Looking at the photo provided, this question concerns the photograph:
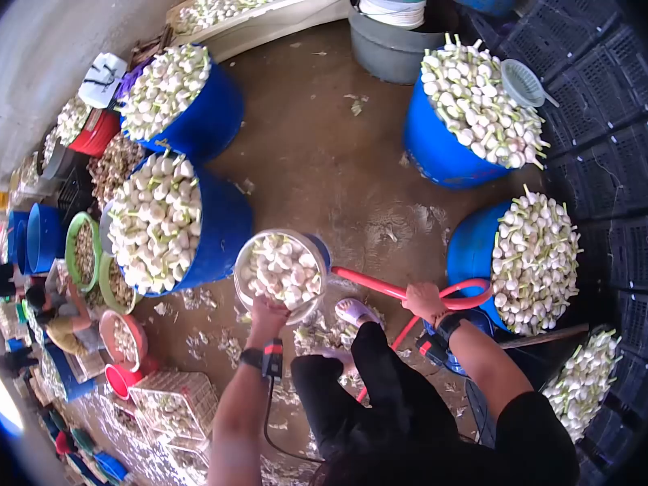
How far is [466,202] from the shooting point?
1.165 metres

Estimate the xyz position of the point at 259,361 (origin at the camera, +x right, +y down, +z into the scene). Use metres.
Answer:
(-0.108, 0.204, 0.382)

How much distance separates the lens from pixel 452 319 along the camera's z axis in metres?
0.403

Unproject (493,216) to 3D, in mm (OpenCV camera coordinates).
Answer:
(755, -110, 914)

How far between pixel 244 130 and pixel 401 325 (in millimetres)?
1383

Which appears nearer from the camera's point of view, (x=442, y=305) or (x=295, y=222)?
(x=442, y=305)

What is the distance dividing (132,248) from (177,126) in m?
0.558

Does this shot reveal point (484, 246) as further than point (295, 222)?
No

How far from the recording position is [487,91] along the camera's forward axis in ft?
2.273

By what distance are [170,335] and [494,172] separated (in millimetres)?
2000

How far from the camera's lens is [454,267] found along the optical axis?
3.478ft

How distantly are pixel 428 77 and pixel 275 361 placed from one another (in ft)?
3.316

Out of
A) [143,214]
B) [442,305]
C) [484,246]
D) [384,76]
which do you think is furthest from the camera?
[384,76]

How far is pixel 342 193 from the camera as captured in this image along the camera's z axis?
3.980 feet

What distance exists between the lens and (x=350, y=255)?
47.84 inches

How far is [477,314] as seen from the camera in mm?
797

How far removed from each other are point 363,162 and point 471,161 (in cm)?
56.5

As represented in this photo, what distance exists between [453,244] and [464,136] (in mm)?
560

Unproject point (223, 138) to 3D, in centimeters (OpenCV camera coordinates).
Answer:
(-56.0, -58.3, 122.7)

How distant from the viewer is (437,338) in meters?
0.412

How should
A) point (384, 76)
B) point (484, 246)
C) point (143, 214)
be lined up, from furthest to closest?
point (384, 76) → point (484, 246) → point (143, 214)

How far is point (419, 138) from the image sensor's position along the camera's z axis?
3.303ft

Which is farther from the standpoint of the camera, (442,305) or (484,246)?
(484,246)
